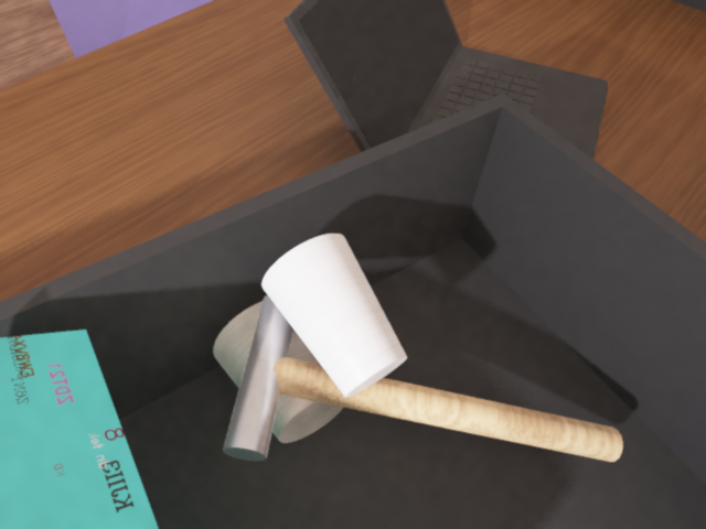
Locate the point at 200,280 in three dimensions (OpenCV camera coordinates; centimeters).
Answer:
(-10.6, 1.1, 34.1)

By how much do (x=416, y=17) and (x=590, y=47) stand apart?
0.32 meters

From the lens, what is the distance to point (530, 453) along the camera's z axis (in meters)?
0.40

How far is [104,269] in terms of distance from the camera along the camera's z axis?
29.4 centimetres

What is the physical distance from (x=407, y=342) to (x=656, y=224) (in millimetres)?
222

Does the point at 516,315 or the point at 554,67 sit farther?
the point at 554,67

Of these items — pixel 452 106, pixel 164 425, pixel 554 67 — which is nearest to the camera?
pixel 164 425

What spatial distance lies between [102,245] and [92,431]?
1.080ft

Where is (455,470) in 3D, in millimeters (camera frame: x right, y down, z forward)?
(81, 163, 389)

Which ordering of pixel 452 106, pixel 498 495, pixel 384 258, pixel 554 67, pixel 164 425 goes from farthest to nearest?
pixel 554 67 > pixel 452 106 > pixel 384 258 > pixel 164 425 > pixel 498 495

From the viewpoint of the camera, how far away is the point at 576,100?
67.0 cm

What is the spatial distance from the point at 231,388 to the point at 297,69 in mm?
493

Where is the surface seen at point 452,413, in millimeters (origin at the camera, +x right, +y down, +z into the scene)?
(69, 103, 339)

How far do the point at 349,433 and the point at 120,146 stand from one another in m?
0.46

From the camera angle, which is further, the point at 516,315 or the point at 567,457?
the point at 516,315

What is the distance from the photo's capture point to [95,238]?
525 mm

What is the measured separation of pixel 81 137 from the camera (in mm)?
623

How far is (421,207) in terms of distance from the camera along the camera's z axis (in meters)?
0.44

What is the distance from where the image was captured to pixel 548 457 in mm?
396

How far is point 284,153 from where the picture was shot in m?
0.61

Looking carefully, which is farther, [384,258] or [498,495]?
[384,258]

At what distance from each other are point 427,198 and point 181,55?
20.18 inches

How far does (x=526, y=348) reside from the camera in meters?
0.45
